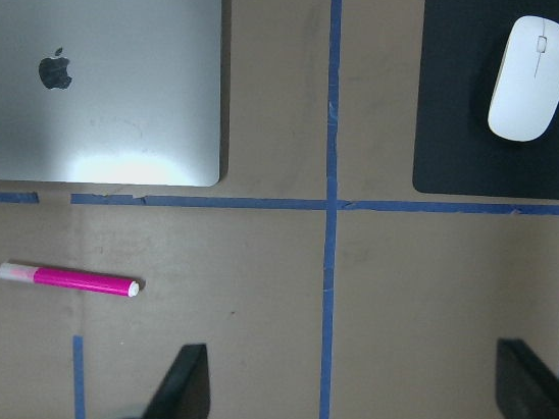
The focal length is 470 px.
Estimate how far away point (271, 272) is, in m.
0.463
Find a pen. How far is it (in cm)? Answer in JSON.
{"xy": [68, 278], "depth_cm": 45.4}
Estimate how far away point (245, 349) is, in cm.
47.1
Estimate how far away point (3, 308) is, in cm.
46.6
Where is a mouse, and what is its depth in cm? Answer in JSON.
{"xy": [528, 77], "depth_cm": 42.5}
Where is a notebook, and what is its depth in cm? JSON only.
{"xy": [99, 70], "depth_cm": 43.8}
